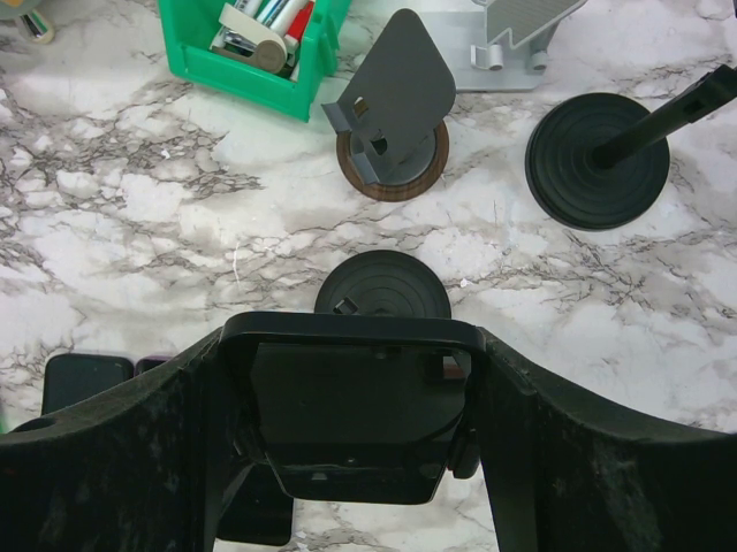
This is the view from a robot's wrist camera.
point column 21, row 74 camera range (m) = 0.396
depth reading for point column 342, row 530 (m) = 0.379
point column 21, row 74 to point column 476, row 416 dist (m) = 0.486
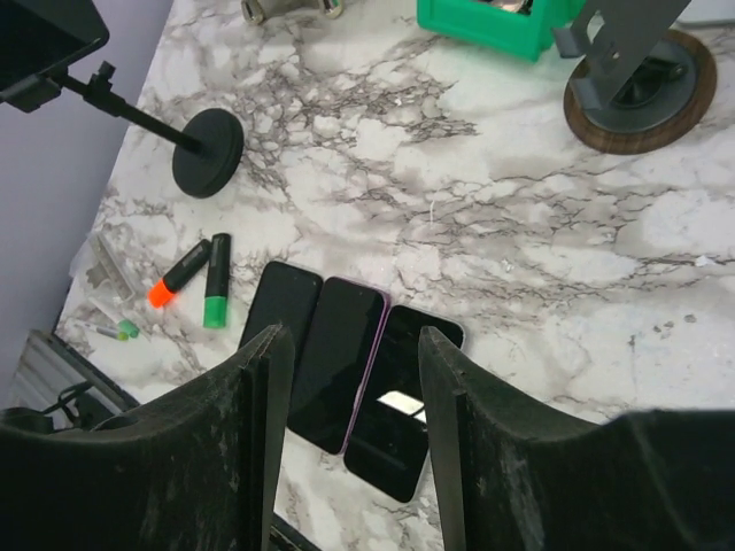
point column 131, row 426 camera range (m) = 0.069
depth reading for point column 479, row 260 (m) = 0.355
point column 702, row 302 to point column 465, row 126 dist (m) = 0.219
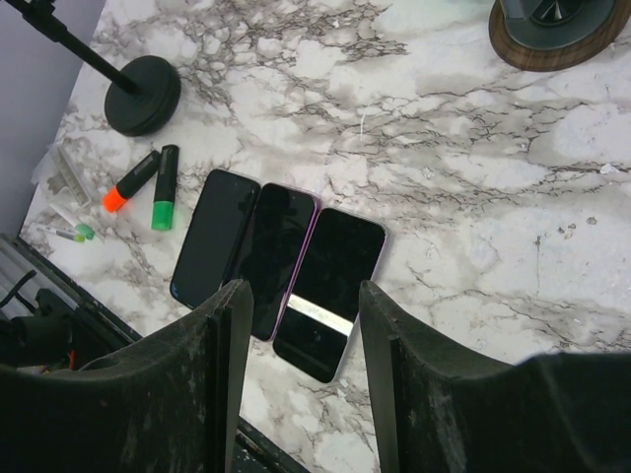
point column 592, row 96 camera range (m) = 0.274
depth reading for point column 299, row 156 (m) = 0.388
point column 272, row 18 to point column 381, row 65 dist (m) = 0.161
